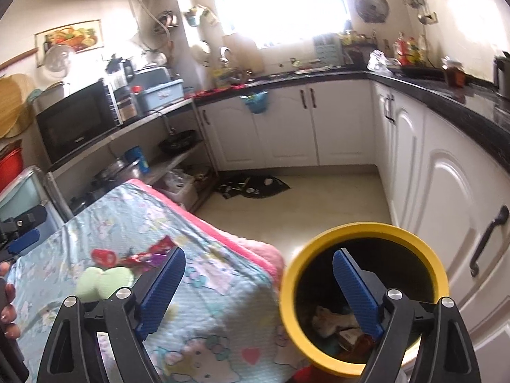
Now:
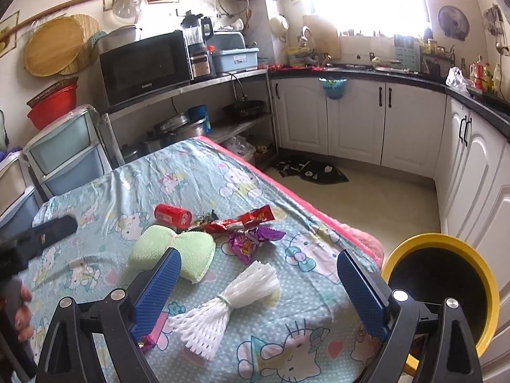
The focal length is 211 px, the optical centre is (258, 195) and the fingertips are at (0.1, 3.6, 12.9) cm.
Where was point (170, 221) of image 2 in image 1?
[102, 262]
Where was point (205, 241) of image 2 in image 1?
[123, 274]
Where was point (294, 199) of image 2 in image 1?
[196, 224]
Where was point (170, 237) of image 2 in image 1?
[98, 275]
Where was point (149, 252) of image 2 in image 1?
[85, 290]
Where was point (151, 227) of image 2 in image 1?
[86, 270]
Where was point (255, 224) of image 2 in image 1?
[161, 253]
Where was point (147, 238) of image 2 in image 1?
[83, 279]
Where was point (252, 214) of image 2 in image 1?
[158, 245]
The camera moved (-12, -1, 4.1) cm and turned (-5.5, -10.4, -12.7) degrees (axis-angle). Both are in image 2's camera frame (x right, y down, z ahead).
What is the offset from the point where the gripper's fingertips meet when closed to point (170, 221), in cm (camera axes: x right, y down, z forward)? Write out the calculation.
In image 1: (102, 262)
Lens distortion: too large to triangulate
Estimated depth ≈ 34.5 cm
Right of the camera ≈ -15.6 cm
Down from the camera ≈ 4.6 cm
Offset = (right, down, depth) - fingertips = (-15.6, 4.6, 34.5) - (0.1, 3.6, 12.9) = (-15.7, 1.0, 21.6) cm
Is that point where the fingertips would close? no
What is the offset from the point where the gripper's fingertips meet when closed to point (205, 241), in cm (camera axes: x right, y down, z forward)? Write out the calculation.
In image 1: (123, 274)
Lens distortion: too large to triangulate
Estimated depth ≈ 29.3 cm
Right of the camera ≈ -7.7 cm
Down from the camera ≈ 6.6 cm
Offset = (right, down, depth) - fingertips = (-7.7, 6.6, 29.3) - (0.1, 3.6, 12.9) = (-7.8, 3.0, 16.4) cm
Is that point where the fingertips would close? no
